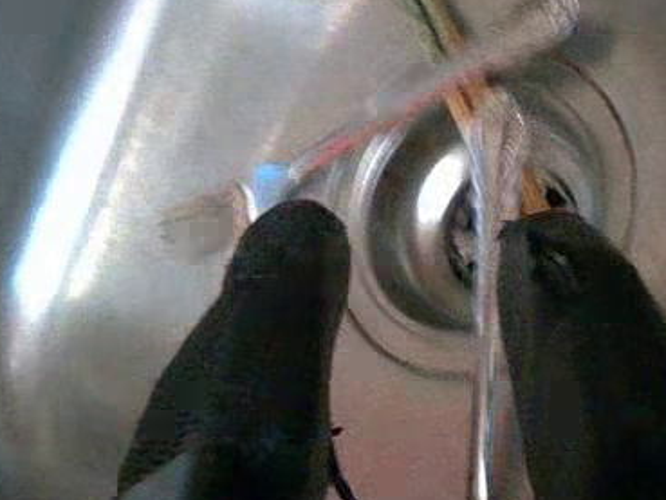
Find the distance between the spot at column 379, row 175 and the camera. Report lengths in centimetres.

25.0

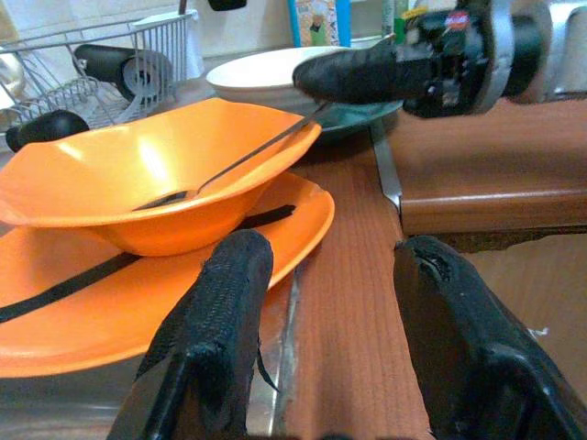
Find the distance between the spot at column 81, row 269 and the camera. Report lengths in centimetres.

22.6

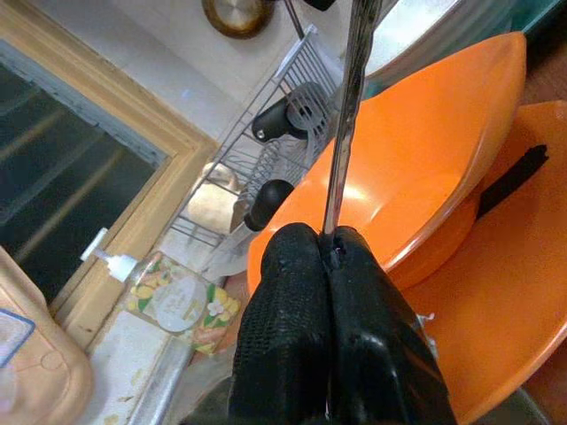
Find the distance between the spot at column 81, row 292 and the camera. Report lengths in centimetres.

49.8

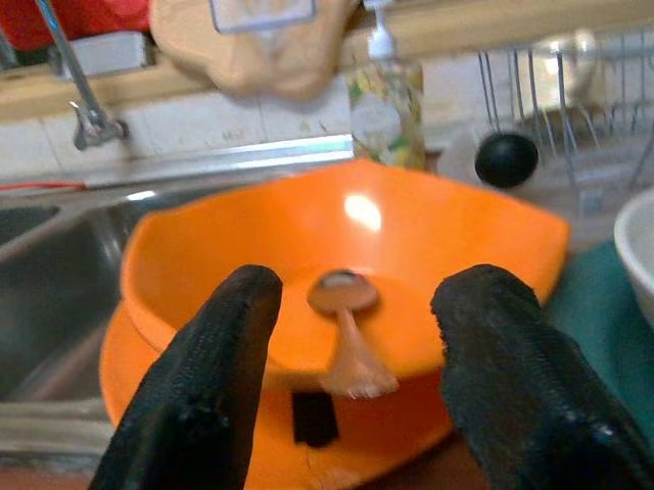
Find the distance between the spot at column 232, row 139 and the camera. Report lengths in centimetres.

62.1

